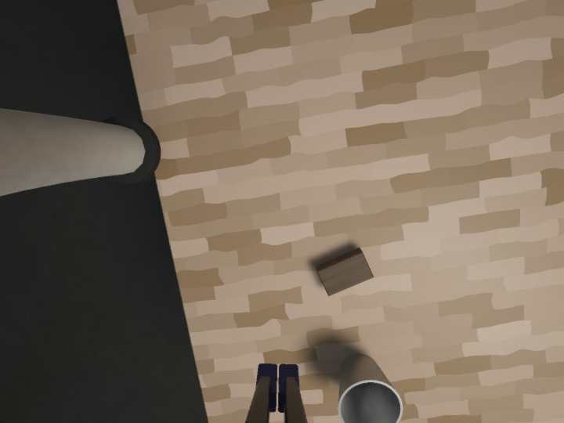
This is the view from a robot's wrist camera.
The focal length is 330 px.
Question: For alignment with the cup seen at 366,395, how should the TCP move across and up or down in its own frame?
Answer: The planar move that aligns the end effector with the cup seen at 366,395 is 12.4 cm to the right and 25.4 cm down.

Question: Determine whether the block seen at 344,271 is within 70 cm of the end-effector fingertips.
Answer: Yep

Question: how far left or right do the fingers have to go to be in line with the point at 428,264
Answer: The arm's lateral step to align the jaws with the point at 428,264 is 20.5 cm to the right.

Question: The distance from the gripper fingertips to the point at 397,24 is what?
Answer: The straight-line distance between the gripper tips and the point at 397,24 is 43.3 cm.

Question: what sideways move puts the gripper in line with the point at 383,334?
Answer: The lateral offset of the point at 383,334 from the gripper fingertips is 14.8 cm to the right.

